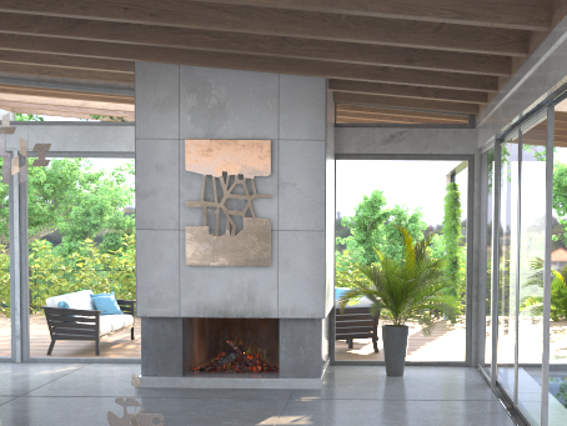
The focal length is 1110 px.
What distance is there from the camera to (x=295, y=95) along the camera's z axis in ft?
39.3

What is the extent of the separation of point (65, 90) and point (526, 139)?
6.59 metres

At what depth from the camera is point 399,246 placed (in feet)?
45.9

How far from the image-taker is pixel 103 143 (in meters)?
14.3

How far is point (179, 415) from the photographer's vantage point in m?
10.3

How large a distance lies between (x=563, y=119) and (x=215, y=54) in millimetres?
6799

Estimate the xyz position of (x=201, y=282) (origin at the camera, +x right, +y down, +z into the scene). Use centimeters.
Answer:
(-88, 76, 1203)

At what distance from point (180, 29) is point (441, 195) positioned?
4.90m

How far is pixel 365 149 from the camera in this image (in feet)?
45.9

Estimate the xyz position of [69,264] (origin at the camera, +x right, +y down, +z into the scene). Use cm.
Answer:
(-272, 66, 1436)

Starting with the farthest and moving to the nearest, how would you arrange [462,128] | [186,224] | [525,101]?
[462,128] → [186,224] → [525,101]

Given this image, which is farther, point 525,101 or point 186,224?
point 186,224

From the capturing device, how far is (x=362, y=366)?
545 inches

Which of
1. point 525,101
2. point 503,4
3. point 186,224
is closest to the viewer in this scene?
point 503,4

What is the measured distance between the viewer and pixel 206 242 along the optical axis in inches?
472

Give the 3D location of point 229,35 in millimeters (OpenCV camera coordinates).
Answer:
(-479, -1587, 10225)

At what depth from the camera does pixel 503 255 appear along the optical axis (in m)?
11.8

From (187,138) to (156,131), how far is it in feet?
1.11

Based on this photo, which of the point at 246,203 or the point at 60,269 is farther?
the point at 60,269

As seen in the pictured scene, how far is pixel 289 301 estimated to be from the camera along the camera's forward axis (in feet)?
39.2

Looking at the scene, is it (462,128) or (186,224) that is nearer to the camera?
(186,224)

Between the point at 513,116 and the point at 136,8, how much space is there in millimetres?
3410

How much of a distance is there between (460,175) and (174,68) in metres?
3.99
